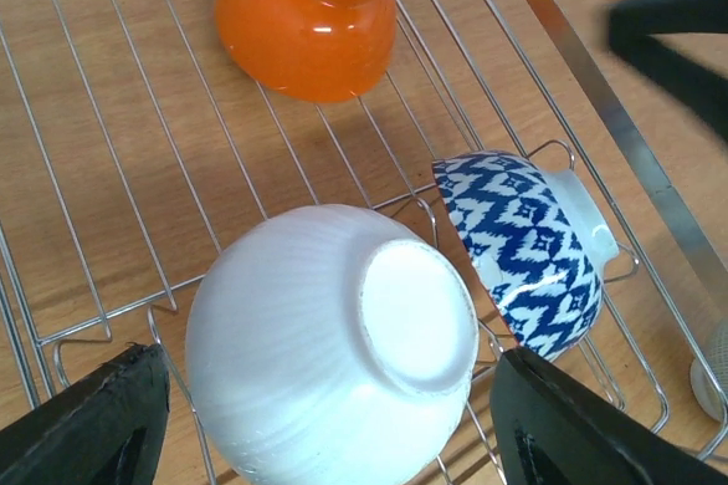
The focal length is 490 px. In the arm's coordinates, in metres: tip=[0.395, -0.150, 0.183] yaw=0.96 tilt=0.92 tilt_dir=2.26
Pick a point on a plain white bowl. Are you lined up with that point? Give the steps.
Plain white bowl: pixel (332, 328)
Spot straight below the gripper: (258, 390)
Error right in the picture ≈ 0.019 m
Error up in the picture ≈ 0.018 m
Picture right, in the arm's axes = (cos(yaw), sin(yaw)) = (cos(0.96), sin(0.96)) = (0.574, 0.819)
Picture up, in the arm's axes = (-sin(yaw), cos(yaw)) = (-0.819, 0.574)
Move = error right · picture right + error up · picture up = 0.019 · (0.574, 0.819) + 0.018 · (-0.819, 0.574) = (-0.004, 0.026) m
New position = tip + move = (0.395, -0.150) + (-0.004, 0.026) = (0.391, -0.124) m
Distance to move = √((-0.004)² + 0.026²) = 0.026 m
Lined up (within 0.02 m)? 0.026 ≥ 0.02, so no
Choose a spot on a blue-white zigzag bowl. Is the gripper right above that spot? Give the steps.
Blue-white zigzag bowl: pixel (538, 241)
Spot straight below the gripper: (258, 390)
Error right in the picture ≈ 0.112 m
Error up in the picture ≈ 0.061 m
Picture right, in the arm's axes = (cos(yaw), sin(yaw)) = (cos(0.96), sin(0.96)) = (0.574, 0.819)
Picture up, in the arm's axes = (-sin(yaw), cos(yaw)) = (-0.819, 0.574)
Move = error right · picture right + error up · picture up = 0.112 · (0.574, 0.819) + 0.061 · (-0.819, 0.574) = (0.014, 0.127) m
New position = tip + move = (0.395, -0.150) + (0.014, 0.127) = (0.409, -0.023) m
Distance to move = √(0.014² + 0.127²) = 0.128 m
Lined up (within 0.02 m)? 0.128 ≥ 0.02, so no
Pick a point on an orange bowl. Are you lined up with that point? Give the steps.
Orange bowl: pixel (303, 6)
Spot straight below the gripper: (258, 390)
Error right in the picture ≈ 0.016 m
Error up in the picture ≈ 0.192 m
Picture right, in the arm's axes = (cos(yaw), sin(yaw)) = (cos(0.96), sin(0.96)) = (0.574, 0.819)
Picture up, in the arm's axes = (-sin(yaw), cos(yaw)) = (-0.819, 0.574)
Move = error right · picture right + error up · picture up = 0.016 · (0.574, 0.819) + 0.192 · (-0.819, 0.574) = (-0.148, 0.123) m
New position = tip + move = (0.395, -0.150) + (-0.148, 0.123) = (0.247, -0.027) m
Distance to move = √((-0.148)² + 0.123²) = 0.192 m
Lined up (within 0.02 m)? 0.192 ≥ 0.02, so no
